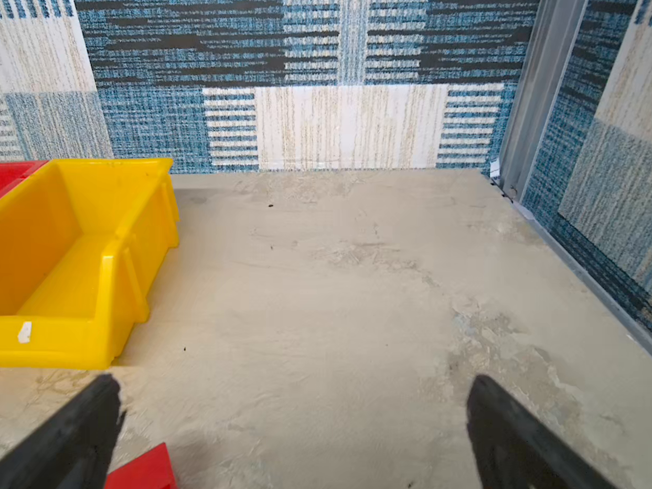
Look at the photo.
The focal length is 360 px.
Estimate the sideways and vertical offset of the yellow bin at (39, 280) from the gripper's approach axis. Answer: 21.8 cm left and 10.9 cm down
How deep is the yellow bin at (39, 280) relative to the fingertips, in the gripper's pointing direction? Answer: 18.6 cm
